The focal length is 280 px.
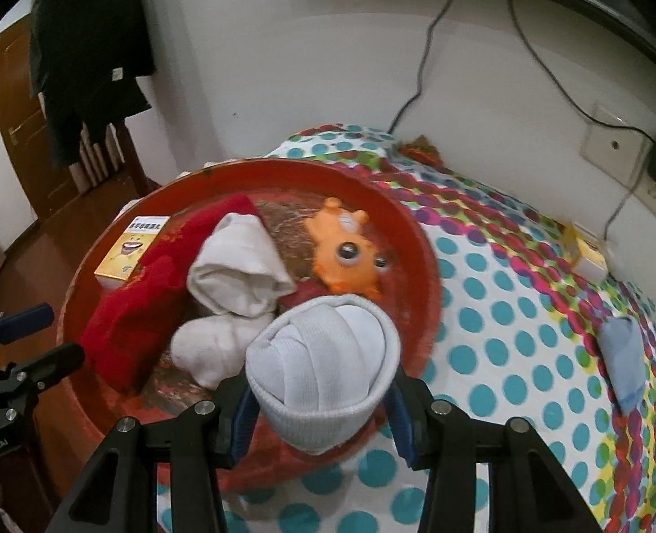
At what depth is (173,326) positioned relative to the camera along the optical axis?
6.98 inches

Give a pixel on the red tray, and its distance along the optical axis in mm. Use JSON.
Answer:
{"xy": [418, 244], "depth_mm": 206}

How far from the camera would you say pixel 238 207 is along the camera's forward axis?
8.48 inches

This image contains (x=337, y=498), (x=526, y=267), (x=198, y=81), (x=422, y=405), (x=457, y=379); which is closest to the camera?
(x=422, y=405)

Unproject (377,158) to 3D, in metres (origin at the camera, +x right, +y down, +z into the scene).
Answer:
(0.067, -0.146, 0.349)

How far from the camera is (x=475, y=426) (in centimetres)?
6.6

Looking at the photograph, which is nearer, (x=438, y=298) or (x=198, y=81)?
(x=438, y=298)

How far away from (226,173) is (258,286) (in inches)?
7.81

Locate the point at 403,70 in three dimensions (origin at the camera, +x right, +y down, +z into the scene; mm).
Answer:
(112, -293, 327)

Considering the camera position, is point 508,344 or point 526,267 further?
point 526,267

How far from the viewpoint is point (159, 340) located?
168 millimetres

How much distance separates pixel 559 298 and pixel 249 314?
29.2cm

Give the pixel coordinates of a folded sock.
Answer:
[622,361]

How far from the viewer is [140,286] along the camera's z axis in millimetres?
153

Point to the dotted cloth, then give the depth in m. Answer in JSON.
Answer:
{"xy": [495, 338], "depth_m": 0.186}

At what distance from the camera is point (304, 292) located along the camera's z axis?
0.593 ft

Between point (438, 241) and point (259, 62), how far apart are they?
53.4cm

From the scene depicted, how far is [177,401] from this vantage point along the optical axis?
0.492ft

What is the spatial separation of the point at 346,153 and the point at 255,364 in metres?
0.328

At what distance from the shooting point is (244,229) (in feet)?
0.594
